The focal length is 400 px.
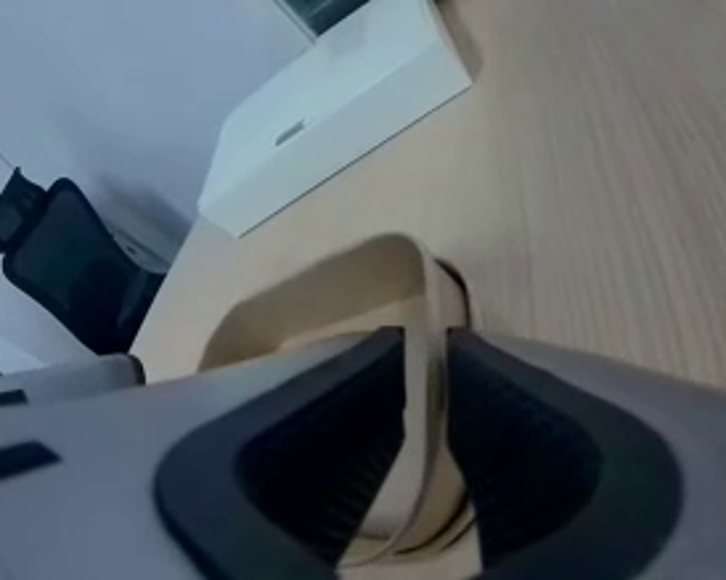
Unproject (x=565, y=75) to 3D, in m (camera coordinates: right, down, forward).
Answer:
(0.143, -0.143, 0.230)

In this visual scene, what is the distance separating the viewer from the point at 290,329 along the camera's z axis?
0.772 ft

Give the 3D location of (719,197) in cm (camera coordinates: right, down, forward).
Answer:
(15.7, -2.8, 13.6)

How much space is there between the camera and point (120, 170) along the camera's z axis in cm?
153.7

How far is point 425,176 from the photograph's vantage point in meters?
0.293

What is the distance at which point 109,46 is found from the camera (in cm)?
96.4

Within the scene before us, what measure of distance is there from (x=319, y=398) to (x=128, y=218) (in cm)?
209.8

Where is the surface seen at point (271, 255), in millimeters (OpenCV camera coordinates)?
(-90, -31, 403)

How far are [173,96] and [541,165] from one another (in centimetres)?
122.2

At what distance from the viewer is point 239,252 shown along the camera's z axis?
0.455 meters

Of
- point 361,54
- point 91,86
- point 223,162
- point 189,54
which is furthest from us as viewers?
point 91,86

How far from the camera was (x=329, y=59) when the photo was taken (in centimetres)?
39.1

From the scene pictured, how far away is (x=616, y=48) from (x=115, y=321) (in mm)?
1713

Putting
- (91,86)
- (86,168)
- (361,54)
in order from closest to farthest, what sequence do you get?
1. (361,54)
2. (91,86)
3. (86,168)

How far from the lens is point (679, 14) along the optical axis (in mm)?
171

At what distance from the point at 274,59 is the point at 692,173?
0.989 meters

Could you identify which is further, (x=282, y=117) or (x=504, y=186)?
(x=282, y=117)

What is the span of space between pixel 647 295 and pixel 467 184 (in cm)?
14.1

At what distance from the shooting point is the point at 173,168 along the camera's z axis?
142.6 centimetres

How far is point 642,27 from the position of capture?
19.2cm

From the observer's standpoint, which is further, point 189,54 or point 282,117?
point 189,54

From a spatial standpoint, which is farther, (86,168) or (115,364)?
(86,168)

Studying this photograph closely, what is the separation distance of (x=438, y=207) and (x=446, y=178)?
26mm
